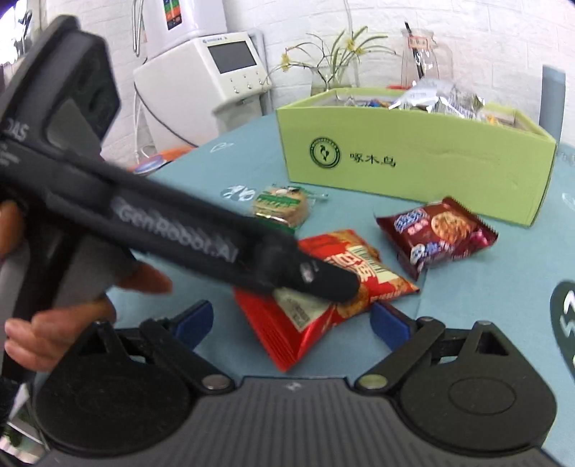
Given point (x=118, y=142) and point (x=309, y=361), the farther one from the lens is point (x=118, y=142).
Point (x=438, y=72) appears at a camera distance of 46 cm.
In the depth comparison of point (x=429, y=171) and point (x=170, y=349), the closer one is point (x=170, y=349).
In camera coordinates, point (x=289, y=315) has a depth of 13 cm.
